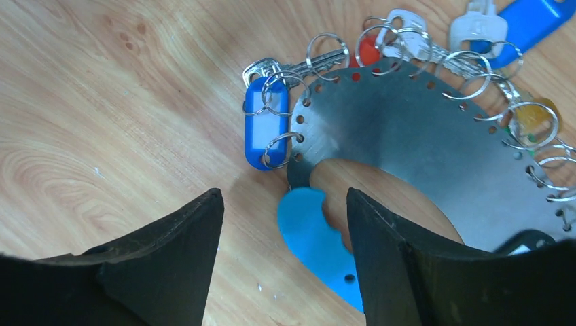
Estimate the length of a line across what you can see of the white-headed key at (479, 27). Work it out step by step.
Real span ≈ 2.5 cm
Opposite edges: (452, 21), (507, 33)
Span in the image = √((507 - 452)² + (33 - 21)²) = 56 px
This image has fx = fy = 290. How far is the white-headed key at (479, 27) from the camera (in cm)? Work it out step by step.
Distance = focal length × real span / span in the image = 290 × 2.5 / 56 = 12.9 cm
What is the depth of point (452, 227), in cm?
15.9
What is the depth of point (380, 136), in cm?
14.8
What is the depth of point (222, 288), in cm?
17.7
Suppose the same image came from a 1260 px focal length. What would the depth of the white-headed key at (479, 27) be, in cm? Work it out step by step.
Distance = focal length × real span / span in the image = 1260 × 2.5 / 56 = 56.2 cm
